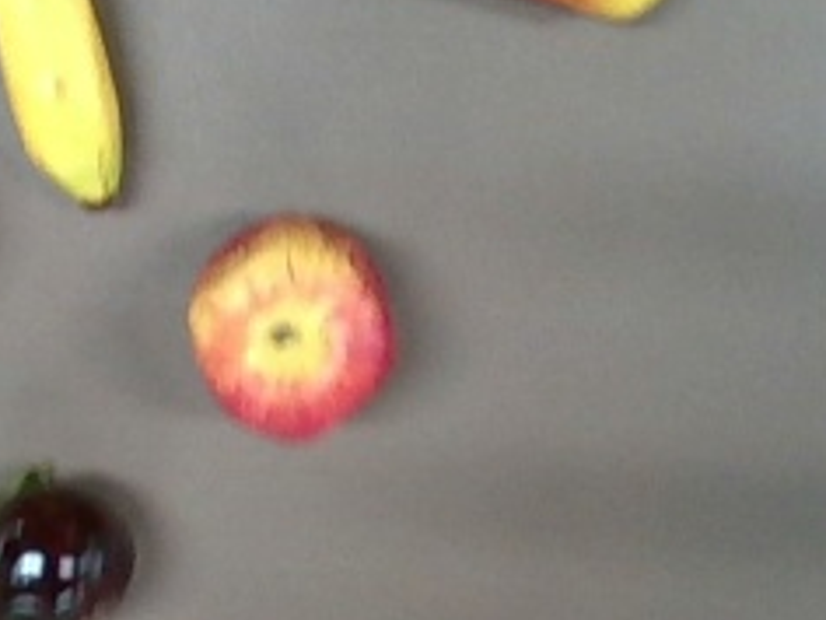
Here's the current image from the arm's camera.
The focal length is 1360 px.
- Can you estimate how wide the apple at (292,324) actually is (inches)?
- The apple at (292,324): about 2.6 in.
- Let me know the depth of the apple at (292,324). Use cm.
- 43.2 cm.
